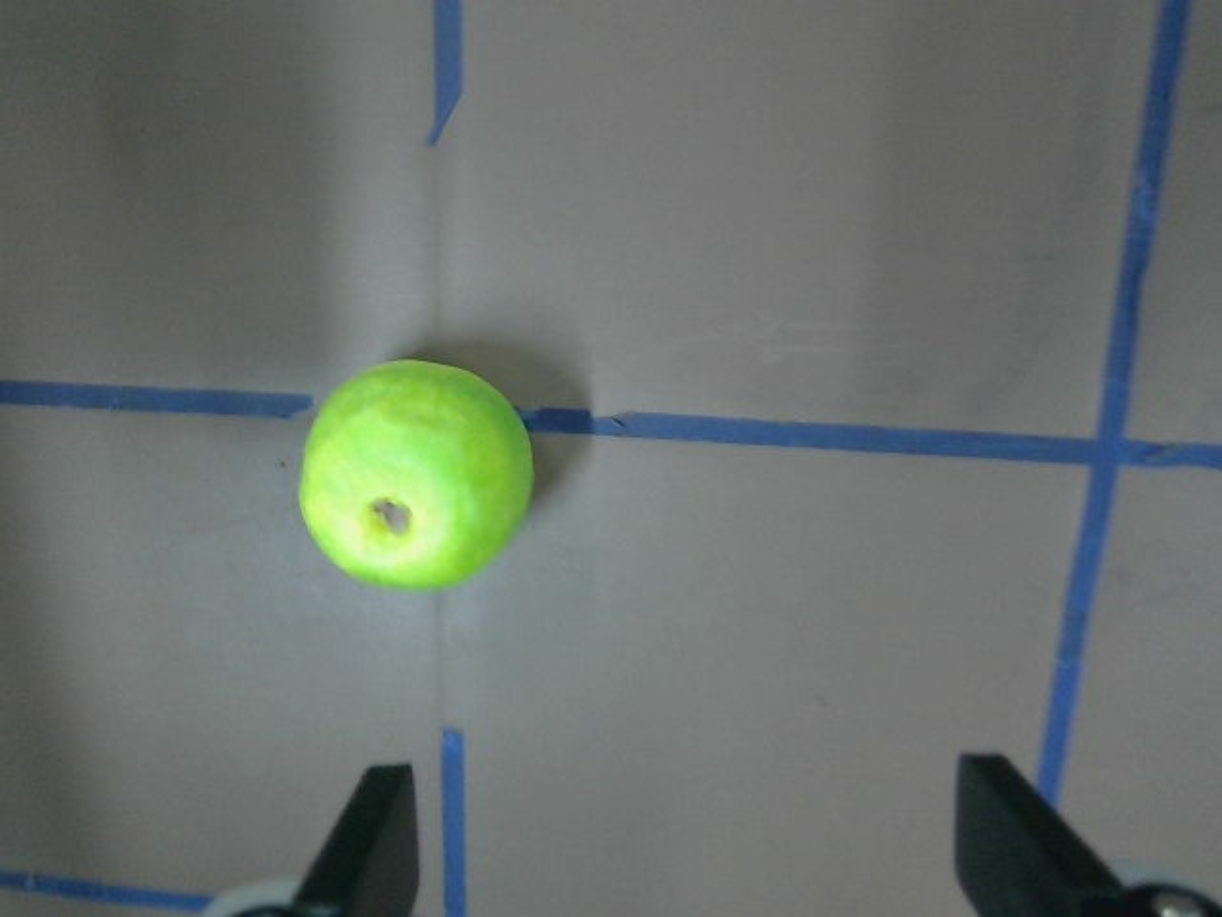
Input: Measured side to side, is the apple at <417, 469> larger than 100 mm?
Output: No.
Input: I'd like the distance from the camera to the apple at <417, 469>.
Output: It's about 285 mm away.
